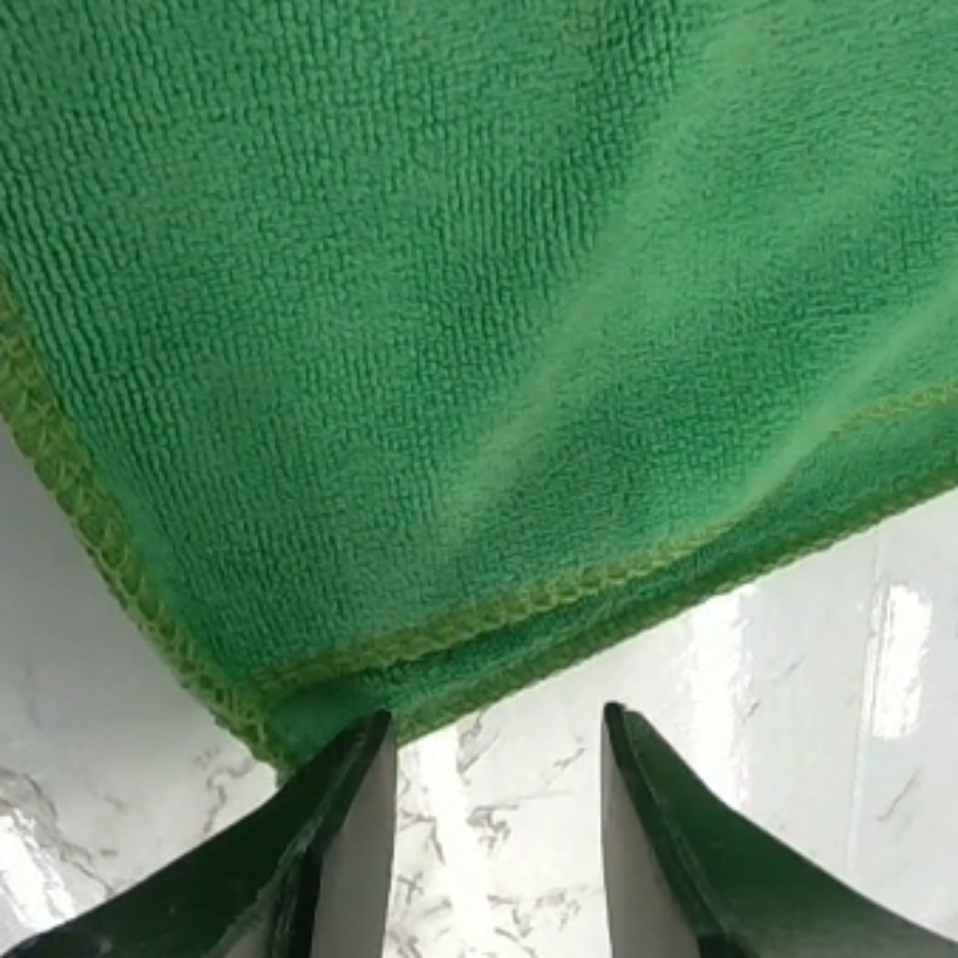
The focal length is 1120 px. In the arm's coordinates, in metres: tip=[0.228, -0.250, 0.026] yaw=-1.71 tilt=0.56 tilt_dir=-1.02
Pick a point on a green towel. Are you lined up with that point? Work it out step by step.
Green towel: at (446, 293)
Going straight down, the gripper lands at: (467, 710)
Error right in the picture ≈ -0.002 m
Error up in the picture ≈ 0.059 m
Picture right, in the arm's axes = (cos(yaw), sin(yaw)) = (cos(-1.71), sin(-1.71)) = (-0.139, -0.990)
Picture up, in the arm's axes = (-sin(yaw), cos(yaw)) = (0.990, -0.139)
Move = error right × picture right + error up × picture up = -0.002 × (-0.139, -0.990) + 0.059 × (0.990, -0.139) = (0.059, -0.006) m
New position = tip + move = (0.228, -0.250) + (0.059, -0.006) = (0.287, -0.256) m
Distance to move = √(0.059² + (-0.006)²) = 0.059 m
Lined up (within 0.02 m)? 0.059 ≥ 0.02, so no
